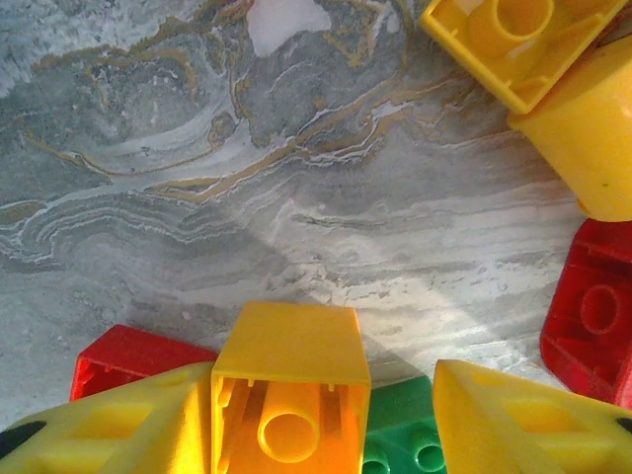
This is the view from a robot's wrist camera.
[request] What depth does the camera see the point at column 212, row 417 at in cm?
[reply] It's about 7.8 cm away.
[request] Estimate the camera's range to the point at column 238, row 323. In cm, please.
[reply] 9.9 cm, roughly.
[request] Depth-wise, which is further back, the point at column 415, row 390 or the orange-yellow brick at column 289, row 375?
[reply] It would be the point at column 415, row 390.
